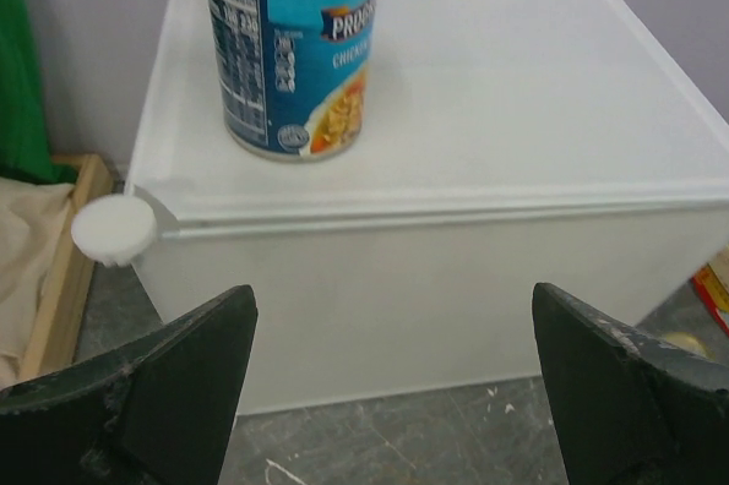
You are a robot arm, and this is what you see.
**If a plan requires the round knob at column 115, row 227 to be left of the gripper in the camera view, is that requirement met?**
yes

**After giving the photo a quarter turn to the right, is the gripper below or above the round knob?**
below

